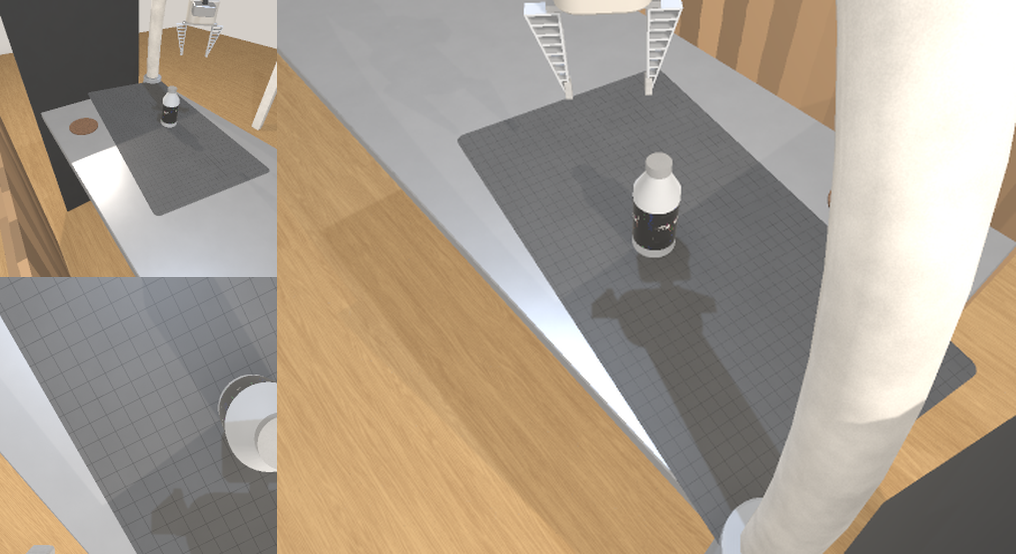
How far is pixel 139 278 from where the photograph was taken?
1.149 feet

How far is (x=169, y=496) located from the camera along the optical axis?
37.6 centimetres

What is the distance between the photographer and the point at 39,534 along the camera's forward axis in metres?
1.382

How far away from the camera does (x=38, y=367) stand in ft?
1.223

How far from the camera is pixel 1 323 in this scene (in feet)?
1.219

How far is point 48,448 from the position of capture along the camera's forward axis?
38.3 centimetres

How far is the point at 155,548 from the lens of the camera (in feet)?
1.264

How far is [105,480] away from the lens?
1.250ft

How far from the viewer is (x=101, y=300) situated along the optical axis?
357 mm
